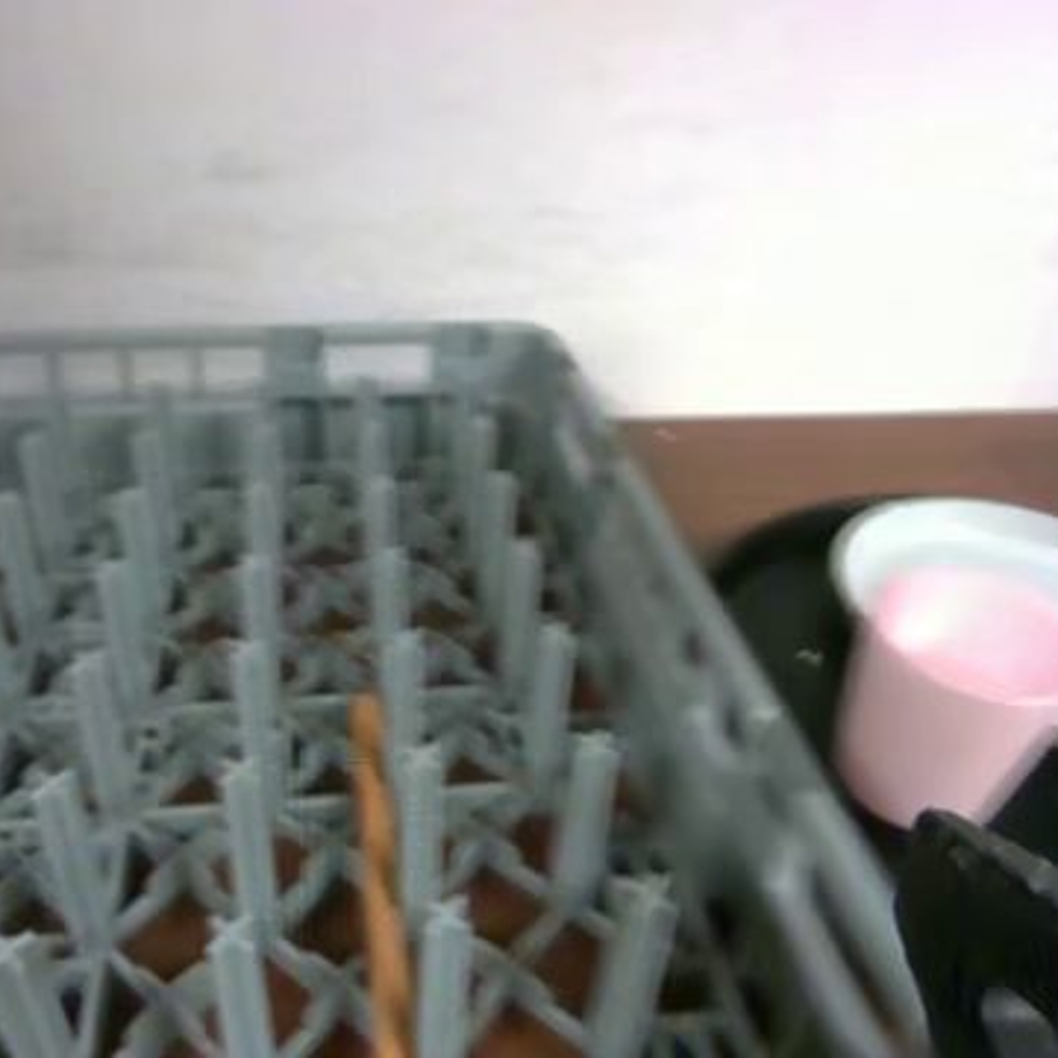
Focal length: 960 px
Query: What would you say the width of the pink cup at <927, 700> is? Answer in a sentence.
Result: I'd put it at 74 mm.
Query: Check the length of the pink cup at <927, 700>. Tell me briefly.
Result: close to 106 mm
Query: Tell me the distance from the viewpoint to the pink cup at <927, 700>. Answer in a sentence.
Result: The pink cup at <927, 700> sits about 335 mm away.
